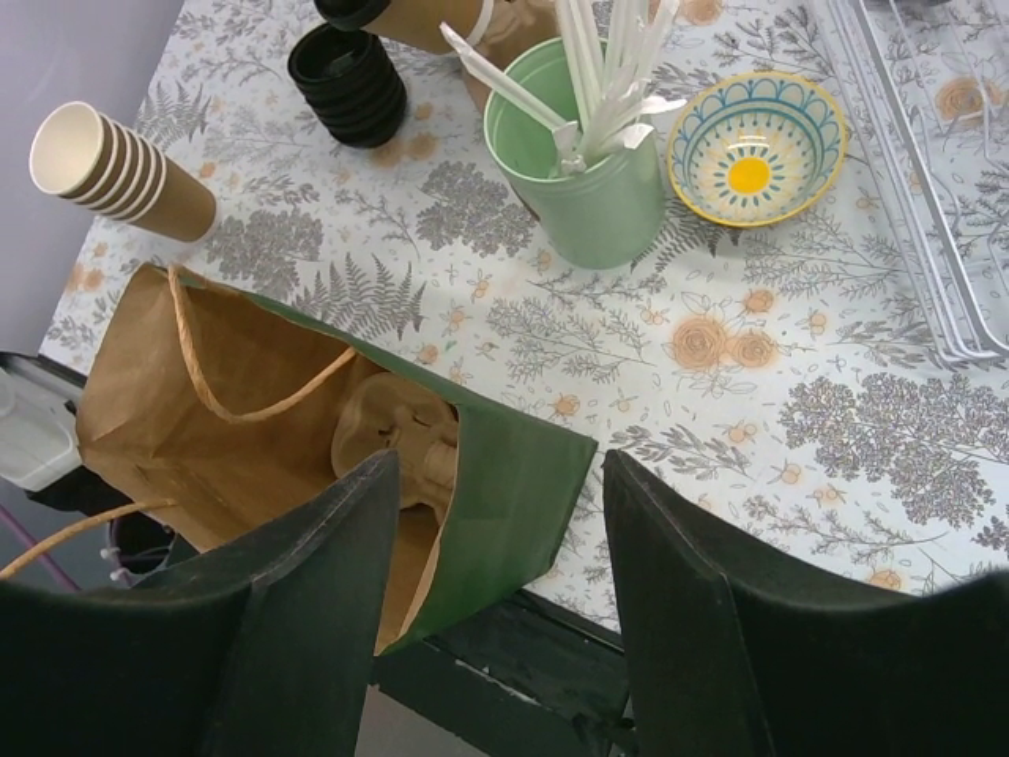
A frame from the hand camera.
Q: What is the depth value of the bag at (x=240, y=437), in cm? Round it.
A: 43cm
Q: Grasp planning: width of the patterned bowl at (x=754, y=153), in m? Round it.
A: 0.12m
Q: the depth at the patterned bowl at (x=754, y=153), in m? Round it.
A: 0.49m
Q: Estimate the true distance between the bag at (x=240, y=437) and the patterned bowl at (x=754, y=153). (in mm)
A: 447mm
